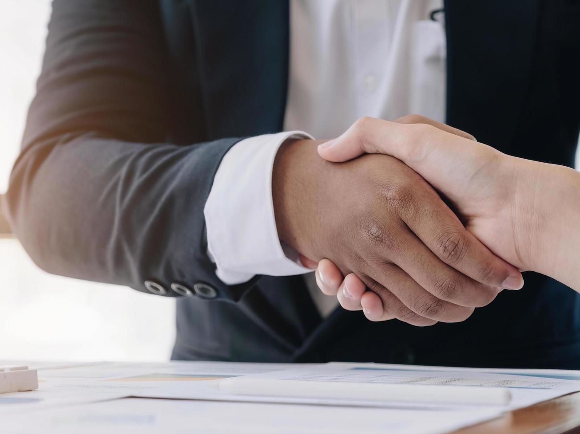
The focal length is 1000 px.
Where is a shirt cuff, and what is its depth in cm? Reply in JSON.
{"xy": [248, 213], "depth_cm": 65.2}
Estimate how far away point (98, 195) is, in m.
0.722
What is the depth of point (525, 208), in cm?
59.8
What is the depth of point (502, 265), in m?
0.616
